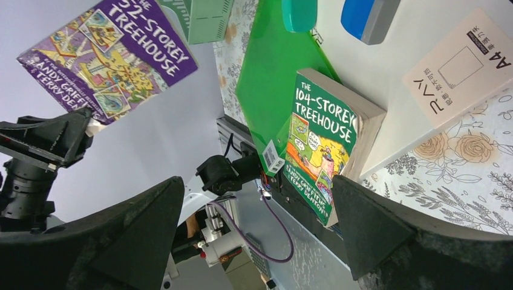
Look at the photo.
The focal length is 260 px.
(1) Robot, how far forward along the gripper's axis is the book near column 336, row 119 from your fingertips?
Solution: 0.145 metres
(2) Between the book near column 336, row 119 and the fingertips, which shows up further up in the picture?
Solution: the book near column 336, row 119
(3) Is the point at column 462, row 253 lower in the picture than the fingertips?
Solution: yes
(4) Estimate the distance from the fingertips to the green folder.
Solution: 0.343 metres
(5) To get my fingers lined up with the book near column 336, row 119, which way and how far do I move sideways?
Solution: 0.093 metres to the right
